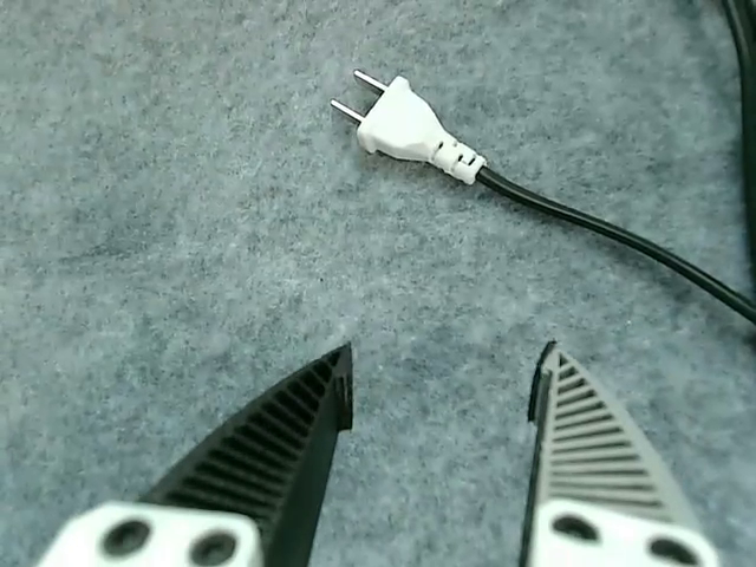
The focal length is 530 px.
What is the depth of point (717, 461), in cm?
13.5
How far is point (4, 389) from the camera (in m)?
0.18
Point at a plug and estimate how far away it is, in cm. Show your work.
Position in the image: (403, 129)
Endpoints: (386, 154), (432, 108)
Span in the image = √((432 − 386)² + (154 − 108)²) = 65 px
Real span ≈ 1.9 cm
Distance = focal length × real span / span in the image = 530 × 1.9 / 65 = 15.5 cm
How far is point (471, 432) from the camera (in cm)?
14.8
